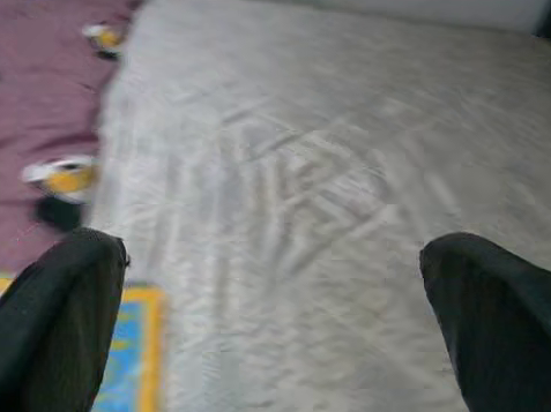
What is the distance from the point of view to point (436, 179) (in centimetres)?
74.7

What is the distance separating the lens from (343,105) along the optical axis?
0.902m

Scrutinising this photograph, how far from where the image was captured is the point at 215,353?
0.425 m

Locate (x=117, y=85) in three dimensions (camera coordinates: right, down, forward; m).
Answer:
(-0.275, -0.208, 0.805)

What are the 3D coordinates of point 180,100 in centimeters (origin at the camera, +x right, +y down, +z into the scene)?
(-16.3, -17.9, 80.2)

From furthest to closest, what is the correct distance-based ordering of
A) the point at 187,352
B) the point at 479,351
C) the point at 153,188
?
the point at 153,188
the point at 187,352
the point at 479,351

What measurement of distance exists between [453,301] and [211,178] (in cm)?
56.2

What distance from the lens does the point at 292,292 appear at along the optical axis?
50.3 cm

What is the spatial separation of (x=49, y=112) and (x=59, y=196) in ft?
0.649

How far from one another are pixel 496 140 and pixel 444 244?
88.9 centimetres

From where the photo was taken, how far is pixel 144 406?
0.368 metres

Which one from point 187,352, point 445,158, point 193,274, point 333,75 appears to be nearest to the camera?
point 187,352

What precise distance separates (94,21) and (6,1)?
0.675 feet

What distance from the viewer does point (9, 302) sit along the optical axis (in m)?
0.063

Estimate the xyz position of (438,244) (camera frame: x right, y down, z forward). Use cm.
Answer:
(3.3, 0.8, 10.1)

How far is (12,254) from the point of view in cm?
44.0

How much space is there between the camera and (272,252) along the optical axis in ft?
1.792

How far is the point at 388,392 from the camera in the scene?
0.427 metres

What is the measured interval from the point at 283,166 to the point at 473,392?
2.022 ft

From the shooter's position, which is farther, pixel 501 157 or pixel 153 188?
pixel 501 157

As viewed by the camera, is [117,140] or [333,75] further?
[333,75]

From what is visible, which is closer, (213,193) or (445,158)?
(213,193)

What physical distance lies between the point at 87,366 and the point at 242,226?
19.50 inches
